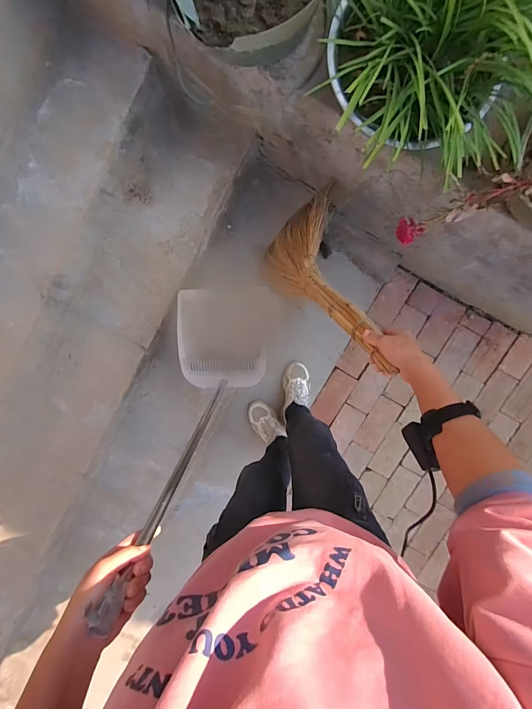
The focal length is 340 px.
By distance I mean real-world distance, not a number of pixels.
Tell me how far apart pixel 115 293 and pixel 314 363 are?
0.737 metres

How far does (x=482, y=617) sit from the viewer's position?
0.222 metres

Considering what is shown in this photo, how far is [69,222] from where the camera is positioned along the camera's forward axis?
37.97 inches

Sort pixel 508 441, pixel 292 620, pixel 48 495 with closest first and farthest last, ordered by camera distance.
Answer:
pixel 292 620 < pixel 48 495 < pixel 508 441

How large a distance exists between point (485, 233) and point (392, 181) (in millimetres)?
276

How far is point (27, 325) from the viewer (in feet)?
3.340

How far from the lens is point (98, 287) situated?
3.455 feet

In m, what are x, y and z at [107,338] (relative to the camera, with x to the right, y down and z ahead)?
(-0.505, -0.050, 1.097)

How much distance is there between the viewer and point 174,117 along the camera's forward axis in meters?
1.004

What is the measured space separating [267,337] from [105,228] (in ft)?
2.040

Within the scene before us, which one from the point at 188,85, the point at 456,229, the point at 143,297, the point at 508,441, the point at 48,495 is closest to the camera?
the point at 188,85

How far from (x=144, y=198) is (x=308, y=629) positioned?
1.098 m

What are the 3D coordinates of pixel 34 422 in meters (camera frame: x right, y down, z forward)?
(-0.744, 0.218, 1.105)

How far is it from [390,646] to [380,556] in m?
0.071

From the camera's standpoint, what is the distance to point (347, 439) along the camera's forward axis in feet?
4.680

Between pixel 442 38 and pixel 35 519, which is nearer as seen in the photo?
pixel 442 38

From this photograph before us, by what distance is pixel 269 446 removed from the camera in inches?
48.40

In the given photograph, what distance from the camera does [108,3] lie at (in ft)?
2.671

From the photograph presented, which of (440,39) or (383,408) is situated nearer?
(440,39)

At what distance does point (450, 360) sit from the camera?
1.389 m

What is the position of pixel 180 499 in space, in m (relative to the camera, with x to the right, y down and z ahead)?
(-0.339, 0.578, 1.372)

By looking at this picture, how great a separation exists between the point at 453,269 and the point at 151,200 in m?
0.992

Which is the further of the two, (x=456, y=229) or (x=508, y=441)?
(x=508, y=441)
